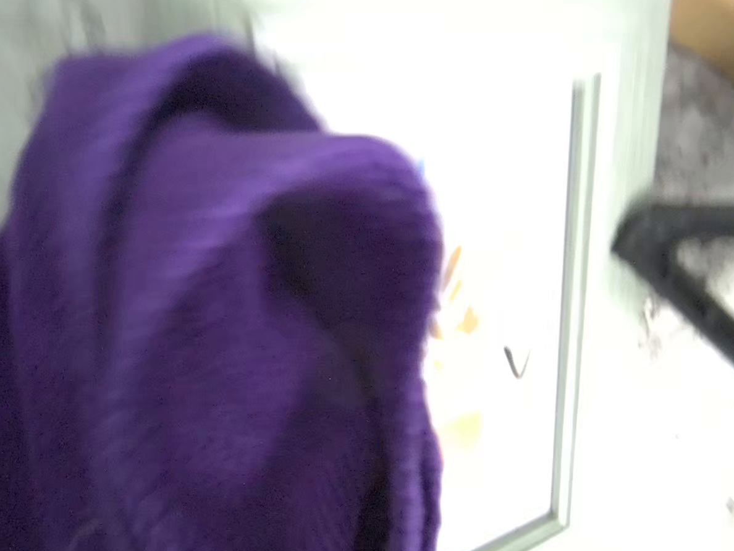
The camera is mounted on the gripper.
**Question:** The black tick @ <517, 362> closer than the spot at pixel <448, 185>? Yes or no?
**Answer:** No

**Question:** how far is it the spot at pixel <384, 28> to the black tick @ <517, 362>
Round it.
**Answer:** Approximately 11 cm.

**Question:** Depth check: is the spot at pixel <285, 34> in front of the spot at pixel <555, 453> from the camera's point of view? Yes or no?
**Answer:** Yes

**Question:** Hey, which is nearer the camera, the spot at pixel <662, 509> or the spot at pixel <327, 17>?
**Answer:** Going with the spot at pixel <327, 17>.

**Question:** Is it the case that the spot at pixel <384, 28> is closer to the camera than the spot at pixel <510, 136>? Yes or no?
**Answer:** Yes

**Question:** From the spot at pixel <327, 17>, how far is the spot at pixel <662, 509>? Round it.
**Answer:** About 27 cm, straight-line.

